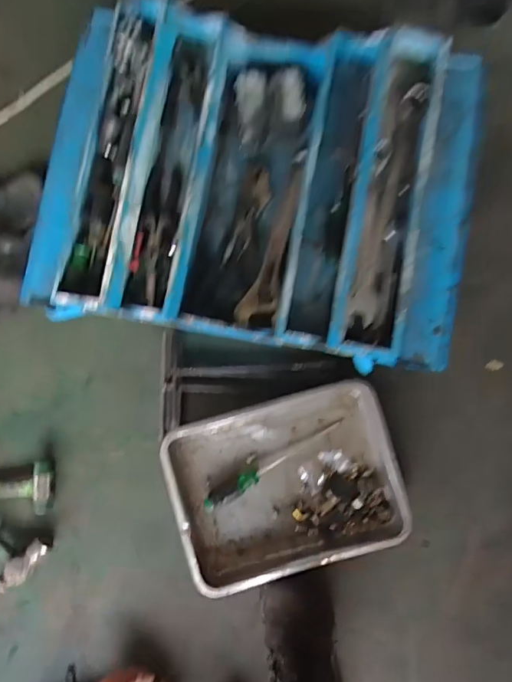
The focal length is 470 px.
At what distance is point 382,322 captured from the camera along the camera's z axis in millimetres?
728

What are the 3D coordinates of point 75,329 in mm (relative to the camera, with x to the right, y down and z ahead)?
(-341, -23, 903)

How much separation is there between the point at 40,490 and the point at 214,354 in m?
0.394

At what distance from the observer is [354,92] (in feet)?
2.648

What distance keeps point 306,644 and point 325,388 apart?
419 mm

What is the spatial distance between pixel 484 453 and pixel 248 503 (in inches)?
17.27

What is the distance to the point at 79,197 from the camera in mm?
781

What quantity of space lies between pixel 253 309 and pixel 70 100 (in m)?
0.484

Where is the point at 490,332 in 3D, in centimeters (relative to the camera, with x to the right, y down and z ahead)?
(44.0, -1.5, 87.8)

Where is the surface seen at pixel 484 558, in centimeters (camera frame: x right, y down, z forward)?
(41.0, 38.9, 84.0)

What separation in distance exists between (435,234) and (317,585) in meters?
0.631

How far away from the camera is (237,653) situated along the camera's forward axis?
2.763ft

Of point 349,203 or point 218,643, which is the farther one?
point 218,643

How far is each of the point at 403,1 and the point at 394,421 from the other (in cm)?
79.5

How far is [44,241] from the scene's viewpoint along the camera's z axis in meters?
0.793

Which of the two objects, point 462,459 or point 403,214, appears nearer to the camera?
point 403,214

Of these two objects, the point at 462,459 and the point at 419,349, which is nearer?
the point at 419,349

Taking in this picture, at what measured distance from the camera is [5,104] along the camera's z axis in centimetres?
102.0

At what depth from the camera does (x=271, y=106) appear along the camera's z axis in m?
0.859

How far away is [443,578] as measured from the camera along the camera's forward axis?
33.23 inches

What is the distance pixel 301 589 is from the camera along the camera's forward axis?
2.674ft
